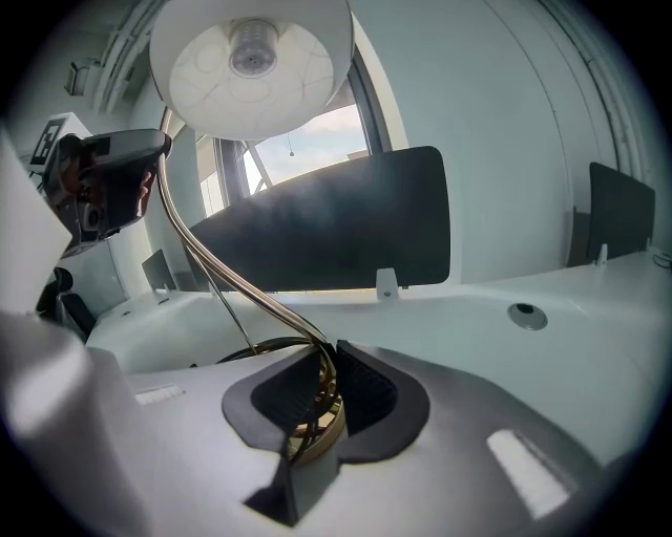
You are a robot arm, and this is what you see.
Input: Compare the depth of pixel (256, 281) and pixel (201, 186). Which is farther?
Output: Pixel (201, 186) is further away.
Input: Compare the depth of pixel (237, 269) and pixel (318, 162); which is closer to the camera?
Output: Pixel (237, 269) sits closer.
Input: Ranking pixel (425, 355) and pixel (445, 154) by distance from the camera, which comes out farther?
Output: Pixel (445, 154) is more distant.
Input: Looking at this photo, what's the depth of pixel (320, 158) in millimetres? A rough figure will do.
Output: Roughly 615 mm from the viewpoint.
Input: what's the real distance pixel (318, 162) to pixel (445, 154)
(in millimetres) A rough figure will do.
Output: Approximately 533 mm.
